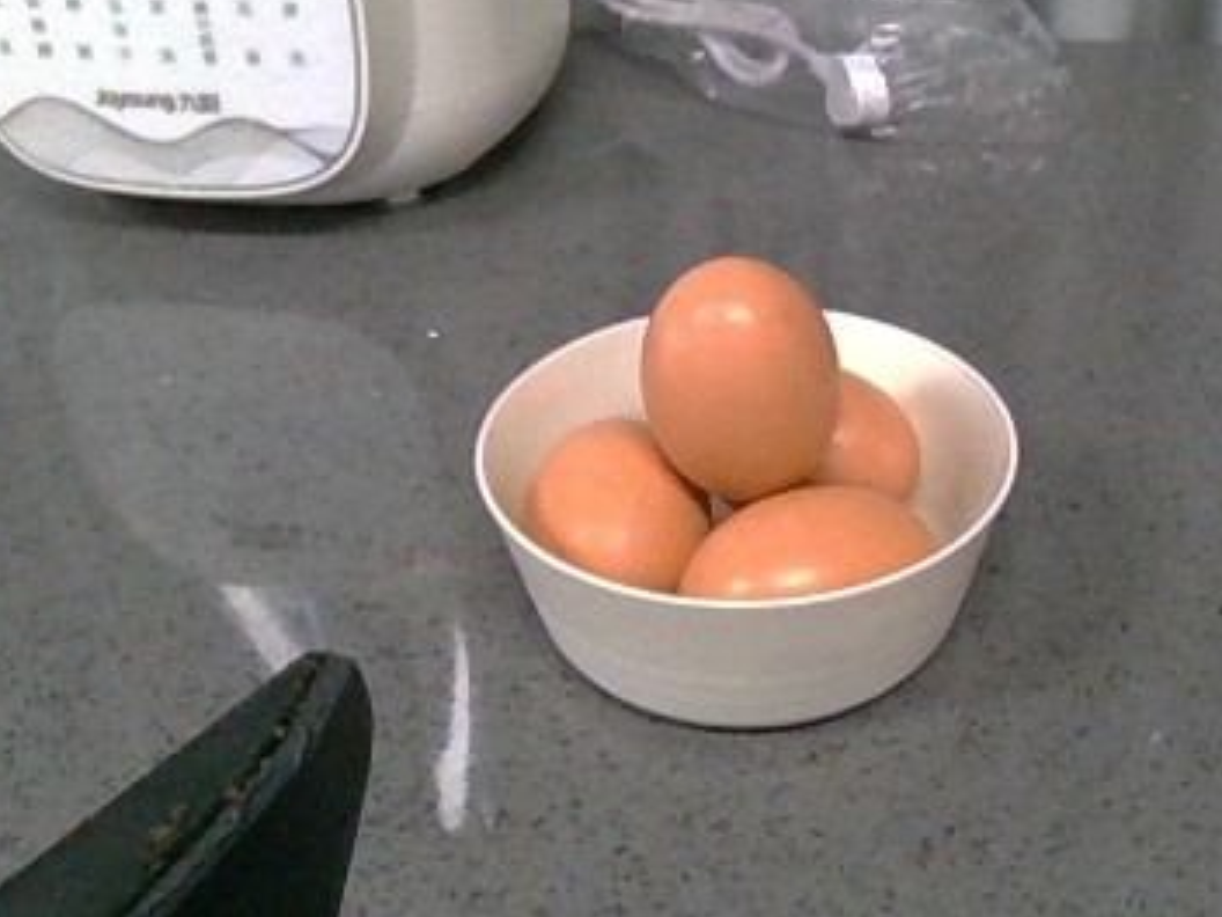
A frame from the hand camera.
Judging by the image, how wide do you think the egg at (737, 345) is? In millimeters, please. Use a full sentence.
The span of the egg at (737, 345) from edge to edge is 41 mm.

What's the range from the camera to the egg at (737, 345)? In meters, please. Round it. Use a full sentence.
The distance from the camera to the egg at (737, 345) is 0.28 m.

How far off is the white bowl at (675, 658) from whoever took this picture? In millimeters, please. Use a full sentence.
The white bowl at (675, 658) has a depth from the camera of 277 mm.

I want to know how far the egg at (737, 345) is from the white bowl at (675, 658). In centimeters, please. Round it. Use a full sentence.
The distance separating the egg at (737, 345) and the white bowl at (675, 658) is roughly 6 cm.

